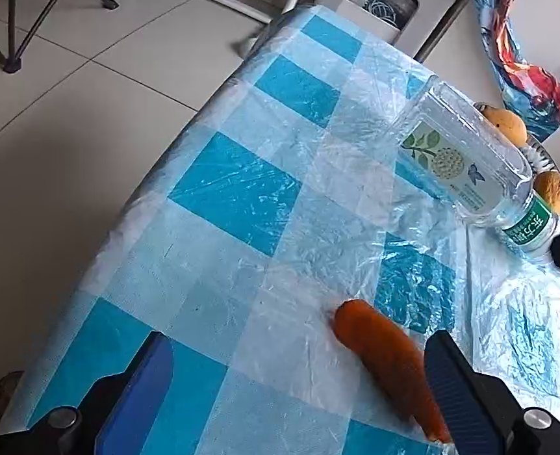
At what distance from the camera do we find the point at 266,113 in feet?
0.77

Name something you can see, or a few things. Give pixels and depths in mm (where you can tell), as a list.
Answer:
- tabletop (233,194): 190 mm
- clear plastic water bottle (478,164)

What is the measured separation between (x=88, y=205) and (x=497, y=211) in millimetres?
612

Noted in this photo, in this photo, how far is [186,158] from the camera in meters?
0.19

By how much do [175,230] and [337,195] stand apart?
96 millimetres

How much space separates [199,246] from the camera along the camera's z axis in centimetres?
16.6

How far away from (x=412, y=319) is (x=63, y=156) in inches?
26.85

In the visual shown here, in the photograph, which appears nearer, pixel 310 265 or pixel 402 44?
pixel 310 265

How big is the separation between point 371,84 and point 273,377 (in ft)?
0.84

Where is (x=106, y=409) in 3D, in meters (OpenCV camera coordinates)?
(-0.040, 0.041, 0.078)

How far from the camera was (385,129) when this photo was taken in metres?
0.28

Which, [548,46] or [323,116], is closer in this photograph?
[323,116]

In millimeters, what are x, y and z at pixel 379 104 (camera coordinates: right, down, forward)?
(79, -98, 302)

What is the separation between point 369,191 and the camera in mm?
235

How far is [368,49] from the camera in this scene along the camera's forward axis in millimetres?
354

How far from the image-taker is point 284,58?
280 mm

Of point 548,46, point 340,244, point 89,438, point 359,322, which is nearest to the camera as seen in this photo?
point 89,438

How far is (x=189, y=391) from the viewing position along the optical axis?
0.427 feet
